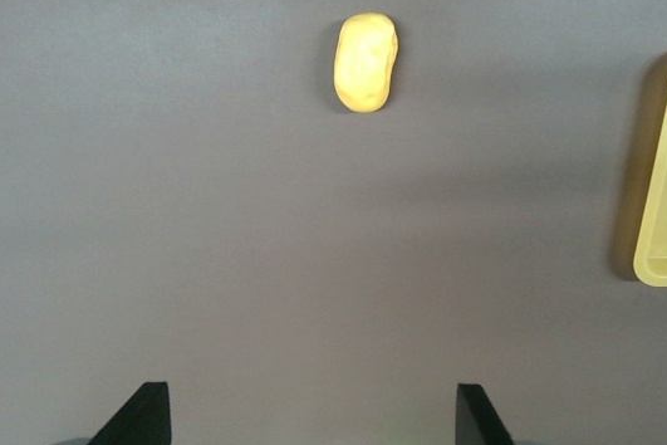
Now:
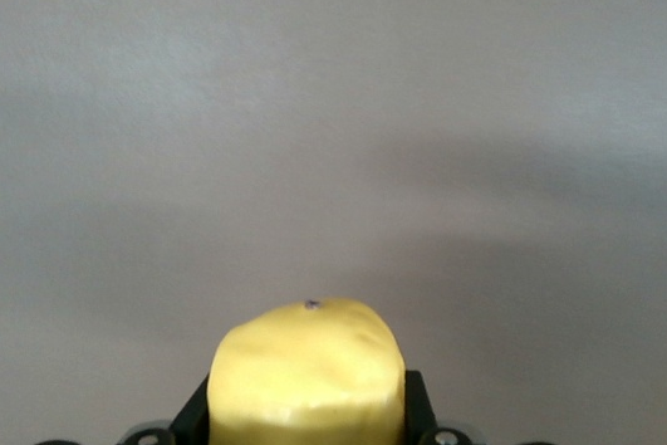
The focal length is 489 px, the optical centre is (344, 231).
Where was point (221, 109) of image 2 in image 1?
[308, 21]
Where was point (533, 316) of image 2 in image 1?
[518, 112]
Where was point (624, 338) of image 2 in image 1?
[577, 115]
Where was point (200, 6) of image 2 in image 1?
out of view
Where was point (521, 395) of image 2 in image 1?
[520, 165]
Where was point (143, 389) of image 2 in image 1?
[287, 212]
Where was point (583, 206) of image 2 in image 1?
[537, 35]
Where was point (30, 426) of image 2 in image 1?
[221, 253]
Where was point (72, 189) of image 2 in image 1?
[224, 91]
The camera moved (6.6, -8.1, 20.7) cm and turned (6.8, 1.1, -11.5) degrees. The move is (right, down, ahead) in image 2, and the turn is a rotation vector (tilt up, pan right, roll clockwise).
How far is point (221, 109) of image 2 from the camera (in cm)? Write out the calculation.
In image 1: (308, 21)
Lens distortion: small
Without the rotation = (308, 21) rotated by (-6.8, -1.1, 11.5) degrees = (336, 83)
Parallax in x = 336 - 221 = 115 px
Pixels from centre = 336 - 344 = -8 px
Depth = (focal length * move right - pixels from centre * move ahead) / parallax = (489 * 6.6 - (-8) * 20.7) / 115 = (3227.4 - (-165.6)) / 115 = 3393 / 115 = 29.5 cm
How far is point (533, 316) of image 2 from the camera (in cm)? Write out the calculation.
In image 1: (518, 112)
Lens distortion: small
Without the rotation = (518, 112) rotated by (-6.8, -1.1, 11.5) degrees = (519, 207)
Parallax in y = 207 - 316 = -109 px
Pixels from centre = 207 - 231 = -24 px
Depth = (focal length * move down - pixels from centre * move ahead) / parallax = (489 * (-8.1) - (-24) * 20.7) / (-109) = (-3960.9 - (-496.8)) / (-109) = -3464.1 / (-109) = 31.8 cm
